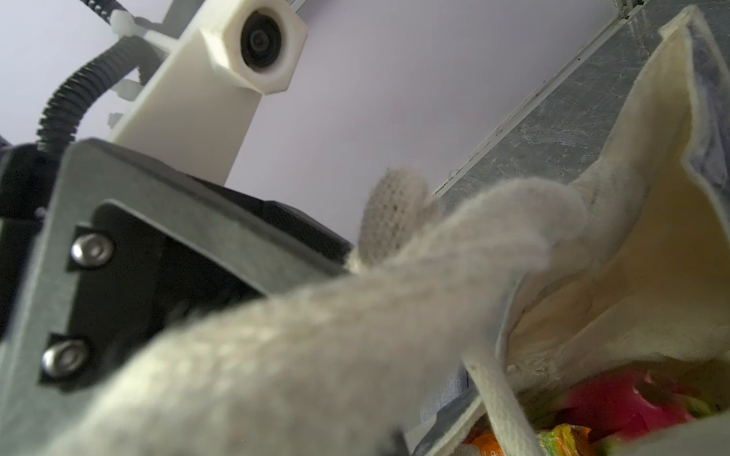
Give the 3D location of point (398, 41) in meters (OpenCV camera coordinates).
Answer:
(0.051, -0.269, 0.507)

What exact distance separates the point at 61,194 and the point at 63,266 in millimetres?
15

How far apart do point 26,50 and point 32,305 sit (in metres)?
0.504

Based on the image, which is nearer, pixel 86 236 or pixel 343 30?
pixel 86 236

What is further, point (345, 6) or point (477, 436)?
point (345, 6)

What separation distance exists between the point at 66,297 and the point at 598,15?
0.801 meters

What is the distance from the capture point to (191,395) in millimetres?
52

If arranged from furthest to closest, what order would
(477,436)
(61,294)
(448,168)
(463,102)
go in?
1. (448,168)
2. (463,102)
3. (477,436)
4. (61,294)

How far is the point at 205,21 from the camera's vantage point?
0.111 meters

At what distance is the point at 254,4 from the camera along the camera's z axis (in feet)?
0.365

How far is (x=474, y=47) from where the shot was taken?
1.826 feet

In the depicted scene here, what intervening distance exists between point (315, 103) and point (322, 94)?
18 mm

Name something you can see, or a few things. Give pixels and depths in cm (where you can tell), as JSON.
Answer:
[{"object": "strap", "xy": [276, 366]}, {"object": "magenta dragon fruit", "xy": [619, 402], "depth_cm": 27.9}]

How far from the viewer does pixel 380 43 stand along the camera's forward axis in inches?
19.65

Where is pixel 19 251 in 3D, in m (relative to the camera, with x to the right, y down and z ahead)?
(-0.081, 0.005, 0.077)

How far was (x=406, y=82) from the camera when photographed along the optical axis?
1.789ft

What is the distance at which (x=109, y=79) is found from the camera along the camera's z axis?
4.60 inches

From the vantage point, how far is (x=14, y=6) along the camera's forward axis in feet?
1.143
